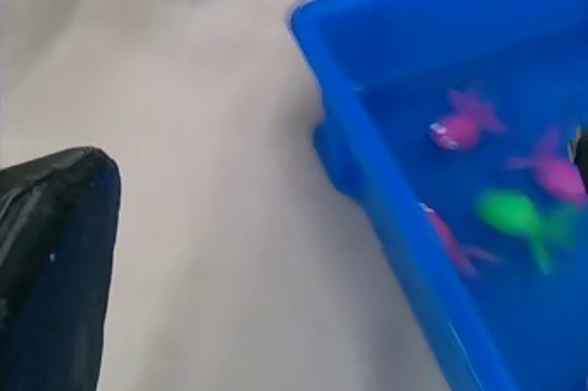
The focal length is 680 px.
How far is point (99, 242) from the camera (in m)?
0.085
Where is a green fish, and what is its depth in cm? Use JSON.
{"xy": [509, 212], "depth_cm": 26.6}
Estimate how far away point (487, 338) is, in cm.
19.1
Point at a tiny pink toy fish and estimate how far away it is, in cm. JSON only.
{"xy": [459, 128], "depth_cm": 30.0}
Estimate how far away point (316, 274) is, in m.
0.287
